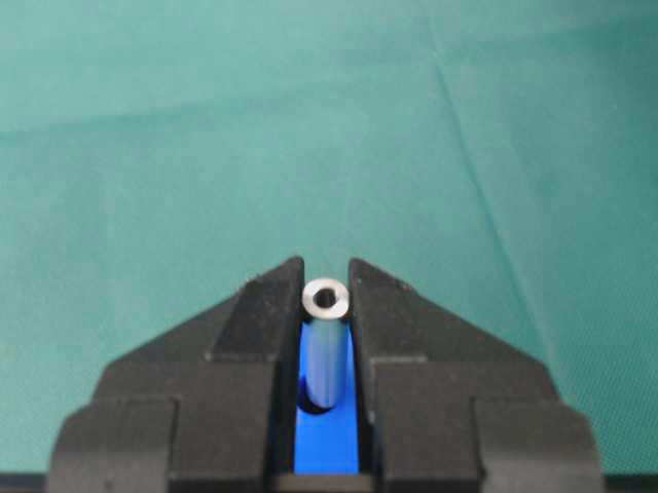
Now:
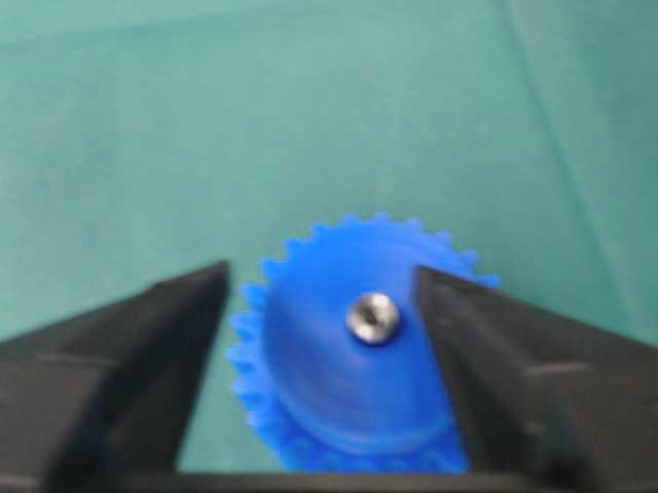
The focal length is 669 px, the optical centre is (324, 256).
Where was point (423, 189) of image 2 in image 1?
[377, 250]
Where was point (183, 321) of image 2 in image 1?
on the gripper
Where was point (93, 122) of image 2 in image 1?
[84, 202]
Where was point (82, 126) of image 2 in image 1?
[75, 206]
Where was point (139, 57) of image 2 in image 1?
[123, 141]
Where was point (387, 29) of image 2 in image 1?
[342, 106]
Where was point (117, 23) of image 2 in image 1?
[103, 111]
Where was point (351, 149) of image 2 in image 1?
[313, 216]
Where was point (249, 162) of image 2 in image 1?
[223, 232]
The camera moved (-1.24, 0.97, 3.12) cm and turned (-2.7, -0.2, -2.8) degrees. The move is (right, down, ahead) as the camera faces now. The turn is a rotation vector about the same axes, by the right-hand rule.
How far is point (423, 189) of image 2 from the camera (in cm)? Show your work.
Same point in image 1: (377, 250)
Lens distortion: small
With the camera's turn undone = (377, 250) rotated by (2.7, 0.2, 2.8) degrees = (380, 221)
Parallax in x = 380 - 423 = -43 px
Pixels from centre = 380 - 324 = 56 px
Depth = (focal length × move right - pixels from centre × move ahead) / parallax = (669 × (-1.24) - 56 × 3.12) / (-43) = (-829.56 - 174.72) / (-43) = -1004.28 / (-43) = 23.4 cm
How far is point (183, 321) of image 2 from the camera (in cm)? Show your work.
Same point in image 1: it moves with the camera, so can't triangulate
Depth by eye ≈ 13.2 cm
